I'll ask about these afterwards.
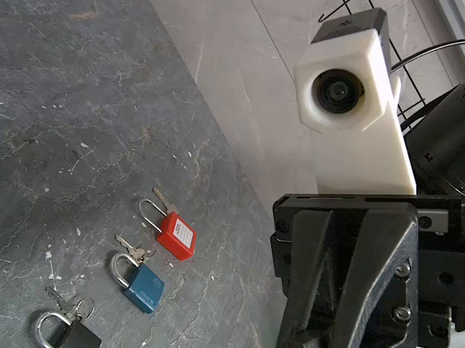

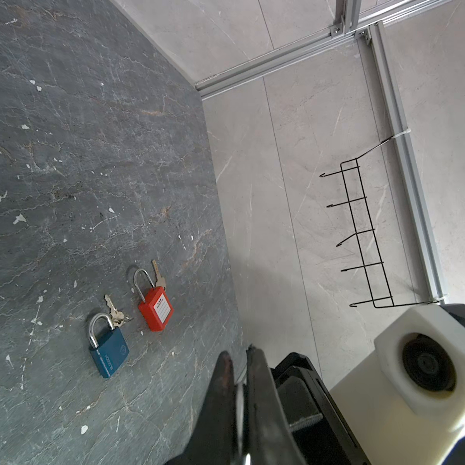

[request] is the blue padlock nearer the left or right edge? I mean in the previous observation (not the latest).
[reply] Left
